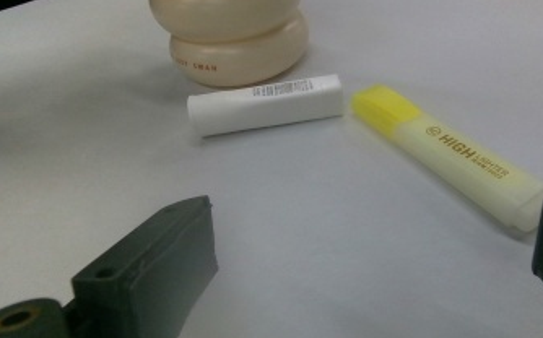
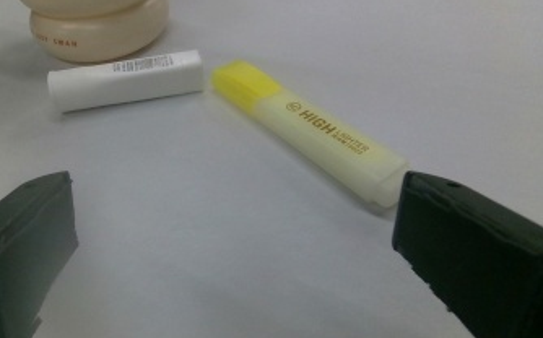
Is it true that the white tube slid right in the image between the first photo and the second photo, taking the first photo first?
No
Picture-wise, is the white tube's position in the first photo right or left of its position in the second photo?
Right
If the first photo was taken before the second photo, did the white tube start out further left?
No
